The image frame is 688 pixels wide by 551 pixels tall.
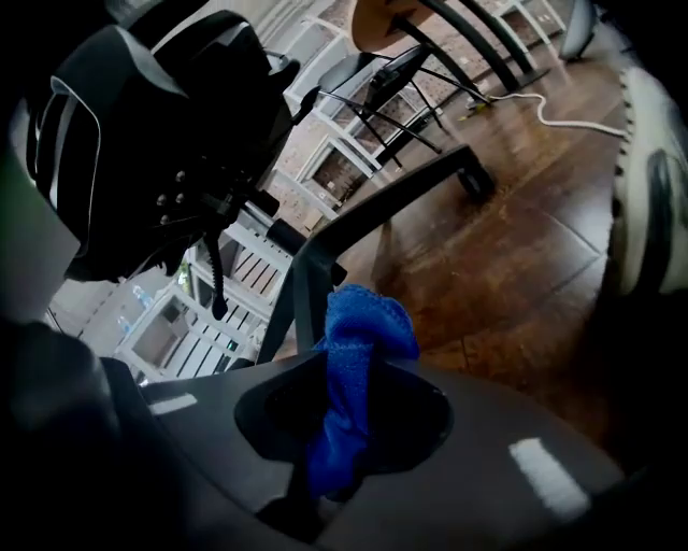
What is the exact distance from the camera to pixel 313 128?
1995mm

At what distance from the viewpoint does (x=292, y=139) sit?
2.119m

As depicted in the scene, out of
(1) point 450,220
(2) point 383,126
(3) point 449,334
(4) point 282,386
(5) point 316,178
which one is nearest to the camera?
(4) point 282,386

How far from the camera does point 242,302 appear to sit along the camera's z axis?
1.034 m

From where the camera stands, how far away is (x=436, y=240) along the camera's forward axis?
26.7 cm

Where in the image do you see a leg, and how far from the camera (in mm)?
(376, 216), 260 mm

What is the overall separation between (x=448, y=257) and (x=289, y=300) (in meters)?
0.301

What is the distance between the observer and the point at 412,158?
82.8 cm

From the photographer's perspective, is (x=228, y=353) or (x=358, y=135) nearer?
(x=228, y=353)

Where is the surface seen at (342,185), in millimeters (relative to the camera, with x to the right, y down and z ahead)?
(-57, -1373, 2460)

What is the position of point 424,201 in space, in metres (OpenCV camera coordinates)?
(0.209, -0.184, 0.393)

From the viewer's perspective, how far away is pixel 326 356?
0.094m

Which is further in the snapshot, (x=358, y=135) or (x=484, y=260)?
(x=358, y=135)

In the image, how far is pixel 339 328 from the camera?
9.5cm

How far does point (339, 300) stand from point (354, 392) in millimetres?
59

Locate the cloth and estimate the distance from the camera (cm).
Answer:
(360,343), 9.4 cm

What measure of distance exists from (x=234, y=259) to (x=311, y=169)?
1567mm

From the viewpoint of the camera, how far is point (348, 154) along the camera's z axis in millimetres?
1764

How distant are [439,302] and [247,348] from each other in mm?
732
